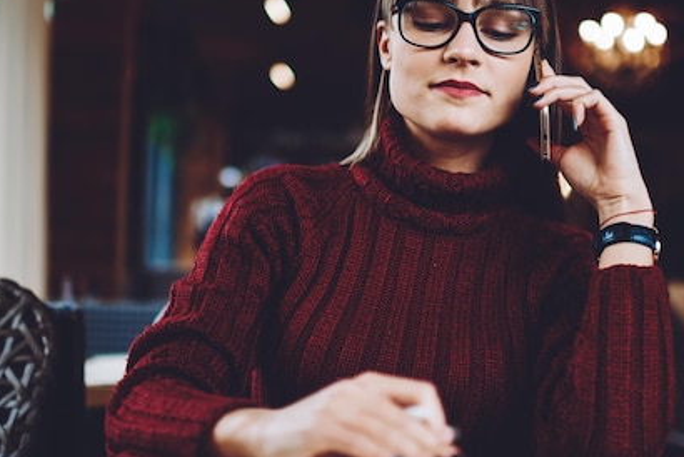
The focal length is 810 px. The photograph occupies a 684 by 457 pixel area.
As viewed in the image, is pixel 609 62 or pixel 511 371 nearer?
pixel 511 371

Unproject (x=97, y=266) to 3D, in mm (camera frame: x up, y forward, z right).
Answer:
(-225, 5009, -1465)

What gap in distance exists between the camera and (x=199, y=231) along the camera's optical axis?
9.89 m

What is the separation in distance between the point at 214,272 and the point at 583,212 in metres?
0.68

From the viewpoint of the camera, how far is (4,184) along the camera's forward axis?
12.5ft

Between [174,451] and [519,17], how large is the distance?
2.50 ft

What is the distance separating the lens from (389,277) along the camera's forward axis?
4.01 ft

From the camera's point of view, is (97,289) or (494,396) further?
(97,289)

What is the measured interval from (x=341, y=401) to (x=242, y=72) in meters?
11.3

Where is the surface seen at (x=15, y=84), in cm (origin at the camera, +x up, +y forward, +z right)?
(68, 394, -153)

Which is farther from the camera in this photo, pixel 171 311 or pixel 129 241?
pixel 129 241

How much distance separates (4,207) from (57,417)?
2.72 m

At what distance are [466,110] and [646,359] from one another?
427mm

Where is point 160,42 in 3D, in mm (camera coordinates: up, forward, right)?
(1615, 7141, -1561)

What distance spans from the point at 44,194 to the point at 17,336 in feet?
10.3

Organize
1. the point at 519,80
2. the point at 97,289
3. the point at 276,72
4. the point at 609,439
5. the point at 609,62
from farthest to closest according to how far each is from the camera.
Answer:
the point at 276,72 > the point at 609,62 > the point at 97,289 > the point at 519,80 > the point at 609,439

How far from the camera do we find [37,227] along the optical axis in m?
4.13

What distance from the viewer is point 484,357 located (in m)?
1.16

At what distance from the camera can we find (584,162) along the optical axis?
48.6 inches

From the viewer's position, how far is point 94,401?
5.79 feet

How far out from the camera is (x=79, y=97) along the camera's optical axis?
5.02 meters

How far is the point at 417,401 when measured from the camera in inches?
27.5

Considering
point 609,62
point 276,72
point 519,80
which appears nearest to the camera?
point 519,80
